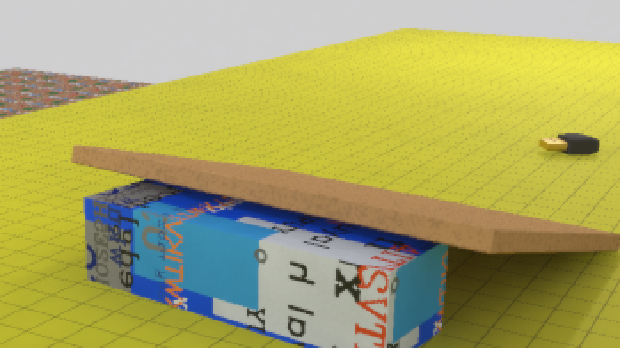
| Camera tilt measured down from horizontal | 14 deg |
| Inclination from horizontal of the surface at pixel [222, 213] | 0 deg |
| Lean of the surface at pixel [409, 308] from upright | 0 deg |
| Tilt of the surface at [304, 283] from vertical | 0 deg |
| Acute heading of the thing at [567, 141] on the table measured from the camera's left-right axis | 12 deg |
